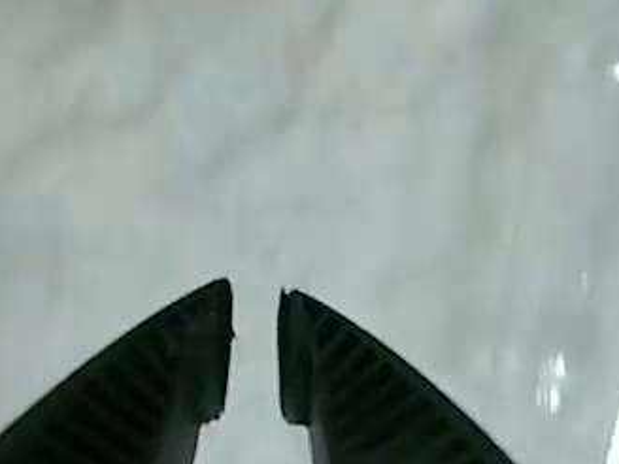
the spot at pixel (291, 274) depth estimate: 7.9 inches
the spot at pixel (161, 178) distance from lens: 7.6 inches
the spot at pixel (427, 116) camera distance: 7.6 inches
the spot at pixel (474, 210) distance from lens: 7.9 inches
depth reading for the spot at pixel (304, 170): 7.7 inches
the spot at pixel (46, 368) depth value: 7.9 inches
